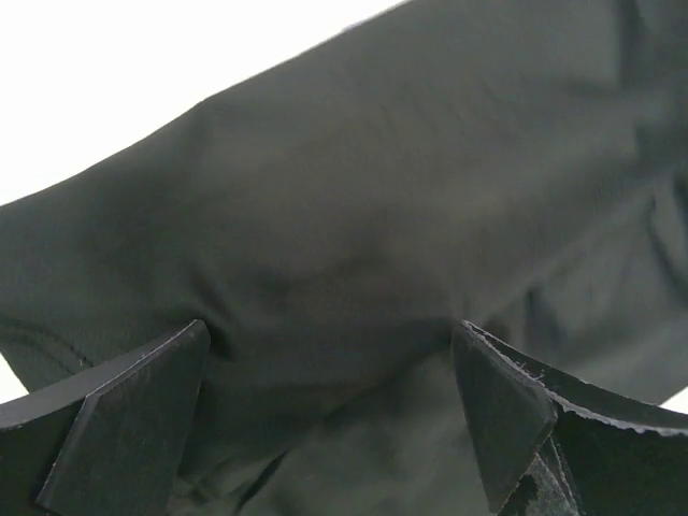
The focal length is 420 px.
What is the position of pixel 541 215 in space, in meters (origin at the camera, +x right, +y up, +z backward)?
(0.074, 0.018, -0.163)

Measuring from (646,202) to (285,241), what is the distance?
154 millimetres

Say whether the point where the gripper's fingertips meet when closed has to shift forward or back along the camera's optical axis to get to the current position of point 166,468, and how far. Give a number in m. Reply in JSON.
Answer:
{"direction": "back", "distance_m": 0.034}

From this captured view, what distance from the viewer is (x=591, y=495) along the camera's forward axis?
0.065 metres

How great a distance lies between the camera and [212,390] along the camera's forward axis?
0.147 m

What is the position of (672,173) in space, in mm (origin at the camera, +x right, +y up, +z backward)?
(139, 38, -179)

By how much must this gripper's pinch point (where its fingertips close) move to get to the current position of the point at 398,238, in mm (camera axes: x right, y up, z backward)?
(25, 33, -3)

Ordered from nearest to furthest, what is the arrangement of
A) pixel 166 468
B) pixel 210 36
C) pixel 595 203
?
pixel 166 468 → pixel 210 36 → pixel 595 203

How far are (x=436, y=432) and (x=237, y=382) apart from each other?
8.2 centimetres

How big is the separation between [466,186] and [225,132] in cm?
8.7

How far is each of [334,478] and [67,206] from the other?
13.6 cm

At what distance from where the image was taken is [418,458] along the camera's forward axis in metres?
0.169

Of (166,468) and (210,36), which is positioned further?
(210,36)

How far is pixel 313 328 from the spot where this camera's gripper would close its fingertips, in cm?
0.6

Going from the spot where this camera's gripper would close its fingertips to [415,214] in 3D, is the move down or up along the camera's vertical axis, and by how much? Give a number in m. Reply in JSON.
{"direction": "up", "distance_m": 0.041}

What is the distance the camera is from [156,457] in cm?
10.8

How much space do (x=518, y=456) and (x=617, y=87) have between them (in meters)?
0.151

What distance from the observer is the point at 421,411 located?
0.165 metres

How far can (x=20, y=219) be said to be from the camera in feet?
0.422

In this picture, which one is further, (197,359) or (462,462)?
(462,462)

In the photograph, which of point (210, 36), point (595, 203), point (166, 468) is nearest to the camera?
point (166, 468)

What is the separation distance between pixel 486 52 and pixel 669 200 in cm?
10.7

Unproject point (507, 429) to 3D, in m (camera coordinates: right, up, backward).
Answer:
(0.037, -0.040, -0.098)

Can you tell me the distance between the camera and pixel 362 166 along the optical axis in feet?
0.479

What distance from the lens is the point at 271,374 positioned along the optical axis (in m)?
0.149

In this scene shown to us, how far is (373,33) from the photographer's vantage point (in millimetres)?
143

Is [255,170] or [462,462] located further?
[462,462]
